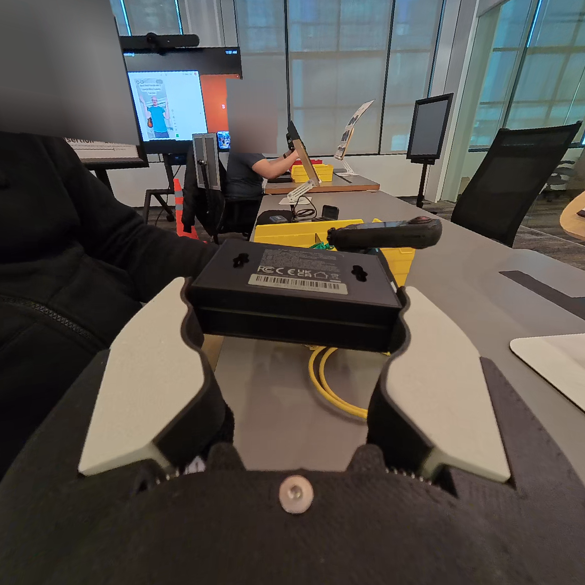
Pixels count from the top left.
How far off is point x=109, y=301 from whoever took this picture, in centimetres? 34 cm
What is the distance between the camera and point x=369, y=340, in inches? 5 in
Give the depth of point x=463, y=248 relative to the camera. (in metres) 0.77 m
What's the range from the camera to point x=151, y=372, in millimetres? 76 mm
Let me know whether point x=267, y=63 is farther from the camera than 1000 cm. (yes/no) no
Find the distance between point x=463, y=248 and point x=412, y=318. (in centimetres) 81 cm
